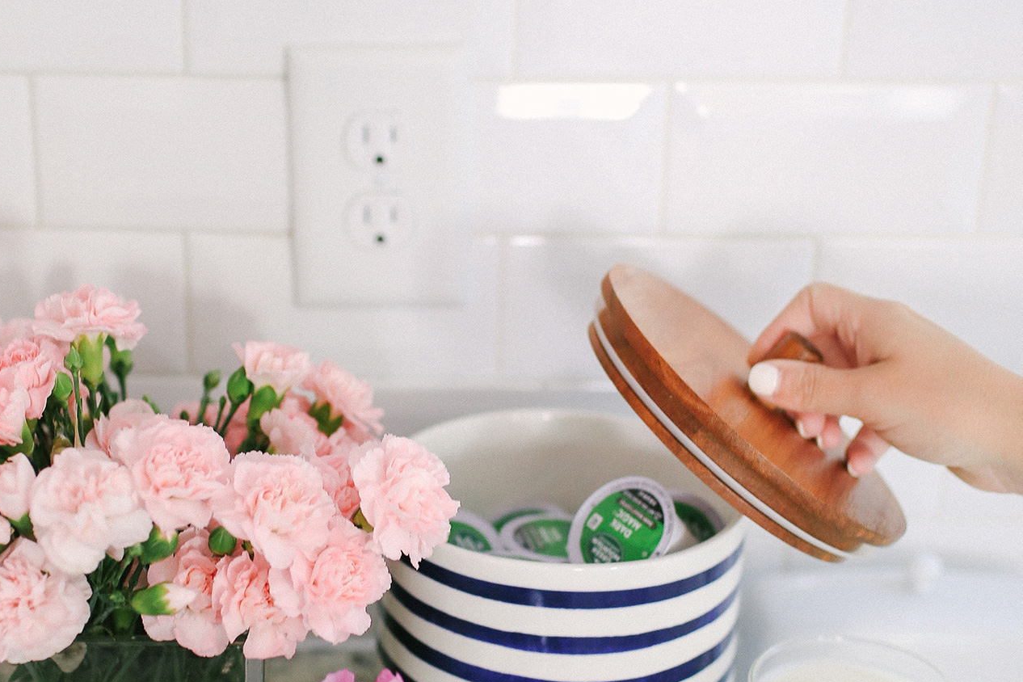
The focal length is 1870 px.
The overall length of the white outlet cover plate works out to 0.11 metres.
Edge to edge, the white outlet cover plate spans 0.08 metres.
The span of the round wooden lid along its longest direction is 0.15 metres.
